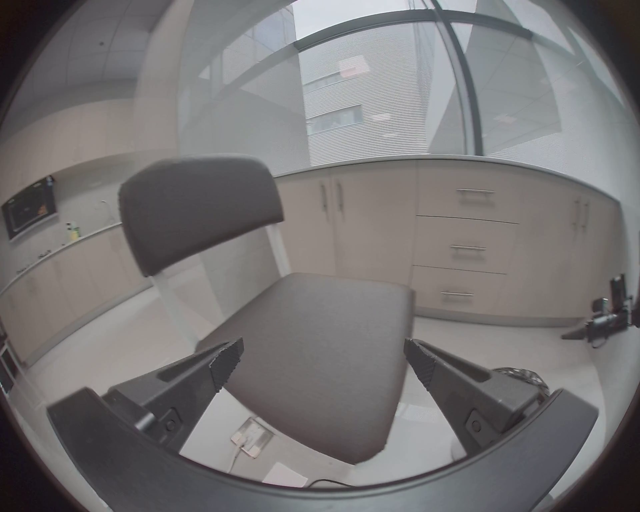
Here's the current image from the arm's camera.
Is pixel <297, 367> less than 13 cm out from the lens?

Nope.

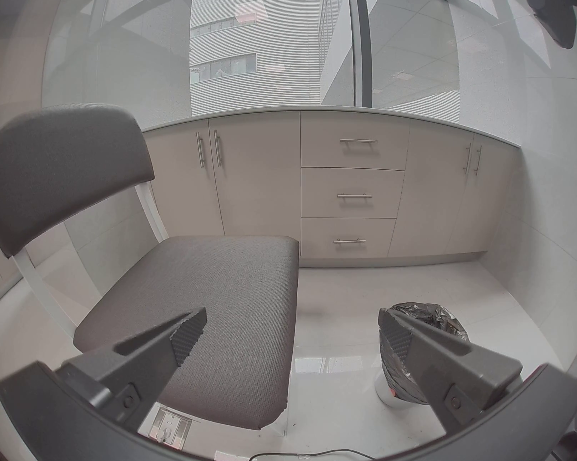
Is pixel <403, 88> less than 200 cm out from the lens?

Yep.

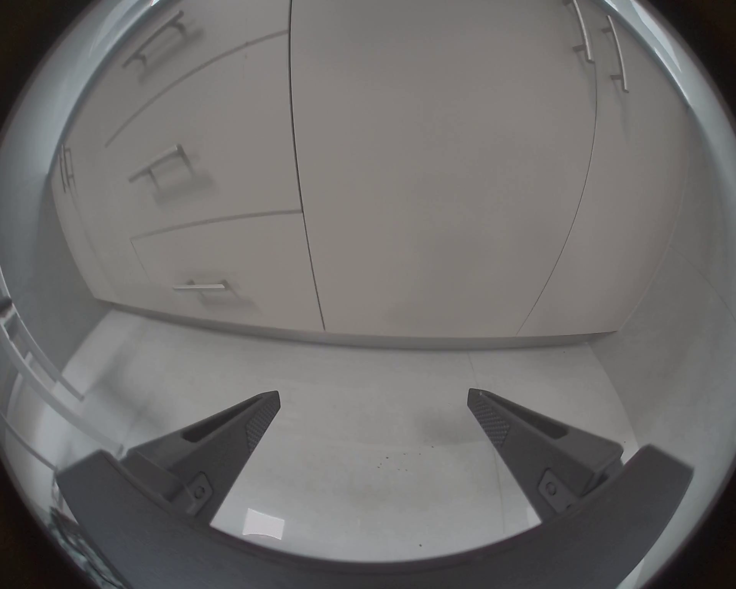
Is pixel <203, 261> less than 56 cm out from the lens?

Yep.

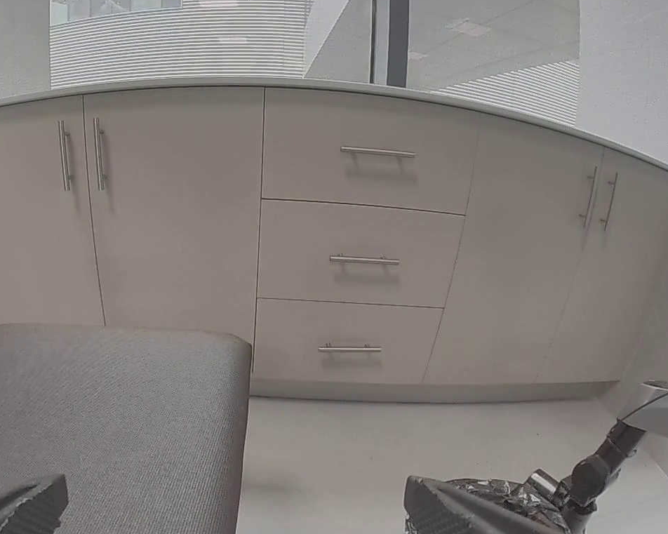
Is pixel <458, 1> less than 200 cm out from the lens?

Yep.

